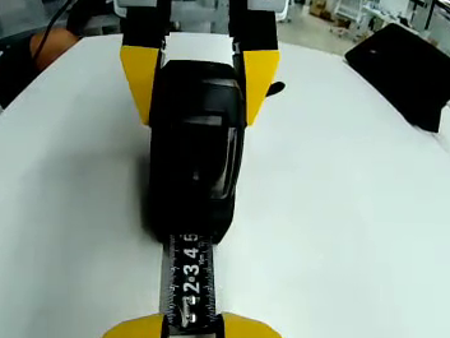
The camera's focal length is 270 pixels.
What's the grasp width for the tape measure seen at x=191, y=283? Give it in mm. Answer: Approx. 23 millimeters.
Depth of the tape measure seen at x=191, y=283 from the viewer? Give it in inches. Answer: Approx. 5.0 inches.
